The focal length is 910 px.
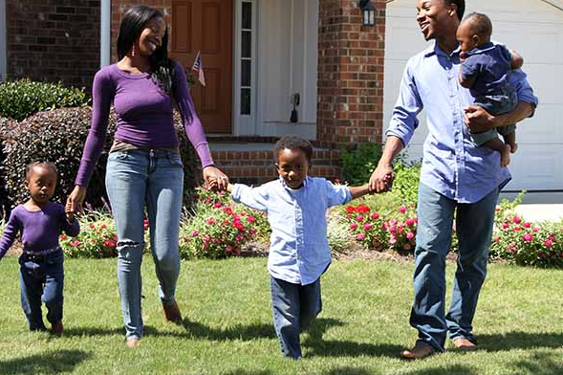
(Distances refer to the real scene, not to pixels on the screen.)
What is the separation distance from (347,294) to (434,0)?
2.44 m

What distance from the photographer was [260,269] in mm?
7048

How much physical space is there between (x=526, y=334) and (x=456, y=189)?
3.86ft

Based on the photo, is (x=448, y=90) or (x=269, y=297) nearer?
(x=448, y=90)

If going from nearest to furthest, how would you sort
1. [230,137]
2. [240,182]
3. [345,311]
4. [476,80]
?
[476,80], [345,311], [240,182], [230,137]

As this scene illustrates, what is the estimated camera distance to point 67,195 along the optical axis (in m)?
8.05

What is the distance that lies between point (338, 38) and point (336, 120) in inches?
38.6

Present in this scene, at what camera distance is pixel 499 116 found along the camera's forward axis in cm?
443

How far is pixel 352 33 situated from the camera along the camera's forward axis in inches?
429

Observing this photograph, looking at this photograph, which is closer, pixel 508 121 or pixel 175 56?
pixel 508 121

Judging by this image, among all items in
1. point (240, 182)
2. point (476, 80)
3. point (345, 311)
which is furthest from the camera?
point (240, 182)

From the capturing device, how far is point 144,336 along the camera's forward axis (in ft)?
16.5

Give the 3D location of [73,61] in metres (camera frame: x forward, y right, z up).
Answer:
(11.29, -2.60, 1.57)

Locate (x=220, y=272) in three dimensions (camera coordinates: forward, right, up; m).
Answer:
(6.91, -0.47, -0.64)

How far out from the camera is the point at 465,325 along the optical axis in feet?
16.2

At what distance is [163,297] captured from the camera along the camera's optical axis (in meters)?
5.26

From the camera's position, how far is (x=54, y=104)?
9.67 m

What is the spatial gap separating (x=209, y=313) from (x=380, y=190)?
171cm

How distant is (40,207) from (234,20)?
8.01 meters

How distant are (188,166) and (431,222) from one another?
434 centimetres

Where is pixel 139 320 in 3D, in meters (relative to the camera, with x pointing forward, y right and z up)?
(4.89, -0.77, -0.72)

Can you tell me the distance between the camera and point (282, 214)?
4659 mm
